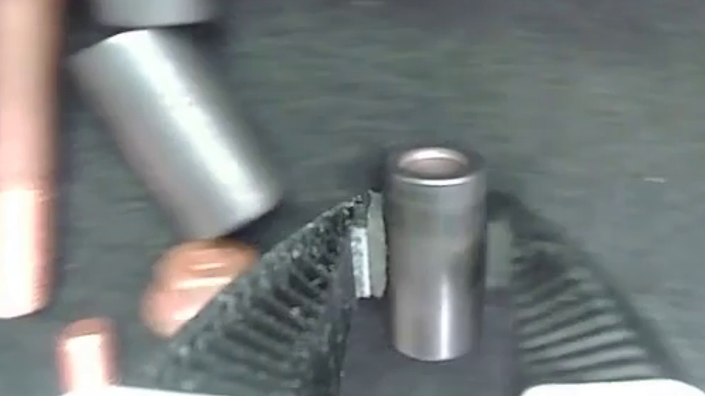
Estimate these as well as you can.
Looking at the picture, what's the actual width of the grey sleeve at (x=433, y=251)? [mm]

16

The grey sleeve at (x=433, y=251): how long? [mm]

39

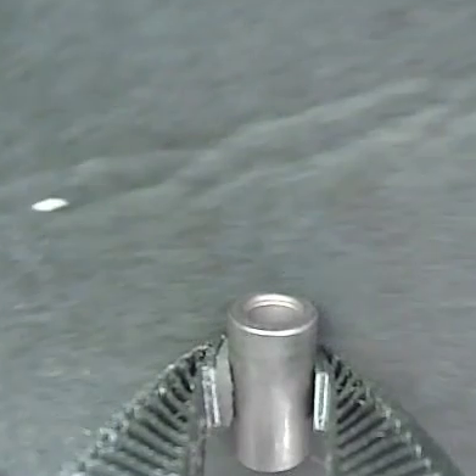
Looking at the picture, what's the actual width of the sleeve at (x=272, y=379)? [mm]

16

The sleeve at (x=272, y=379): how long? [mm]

40

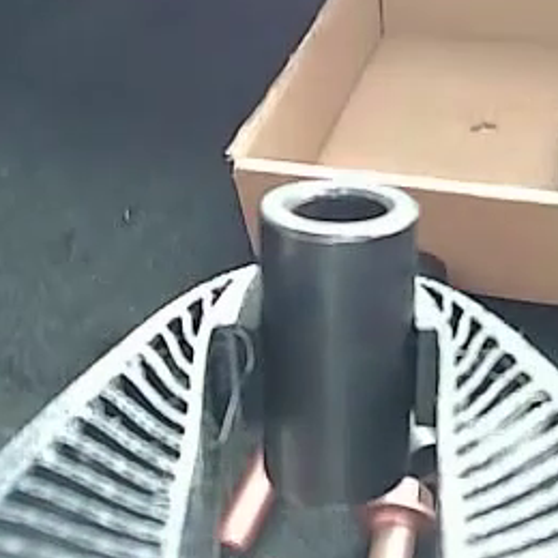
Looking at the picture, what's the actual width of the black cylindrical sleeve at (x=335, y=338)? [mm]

18

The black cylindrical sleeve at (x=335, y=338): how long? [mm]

39

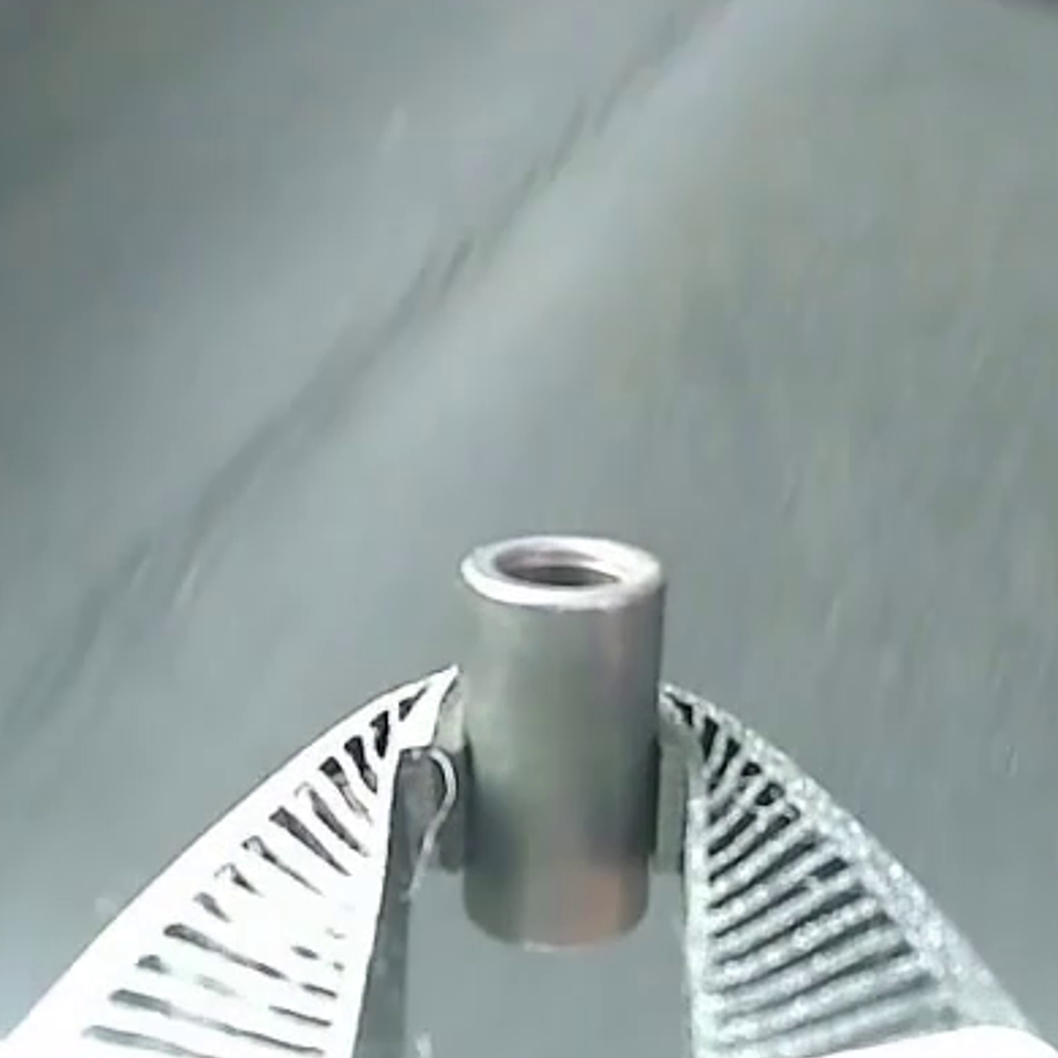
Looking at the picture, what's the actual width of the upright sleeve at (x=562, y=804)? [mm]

20

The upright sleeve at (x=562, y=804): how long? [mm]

41

